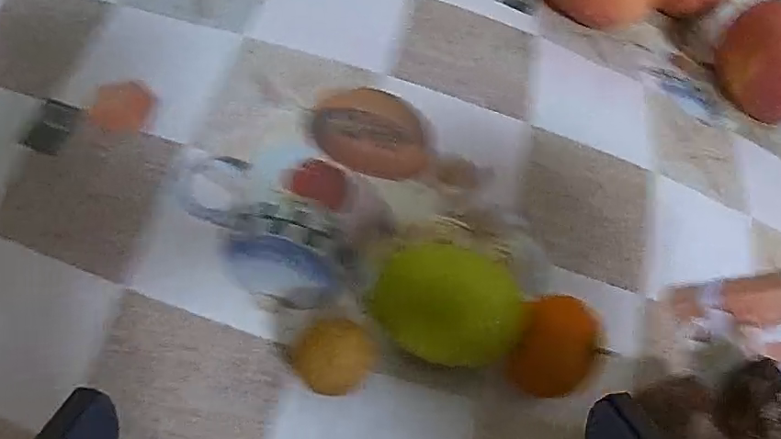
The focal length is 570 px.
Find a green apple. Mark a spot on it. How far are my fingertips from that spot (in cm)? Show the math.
Where the fingertips would meet: at (345, 374), depth ≈ 13.1 cm
Green apple: at (447, 304), depth ≈ 16.8 cm
Ahead = object depth - fingertip depth = 16.8 - 13.1 = 3.7 cm
Right of the fingertips ≈ 3.0 cm
Down from the fingertips ≈ -1.1 cm
Straight-line distance = √(ahead² + right² + down²) = √(3.7² + 3.0² + (-1.1)²) = 4.9 cm
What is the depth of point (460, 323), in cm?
16.7
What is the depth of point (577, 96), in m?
0.248
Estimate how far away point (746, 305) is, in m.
0.216
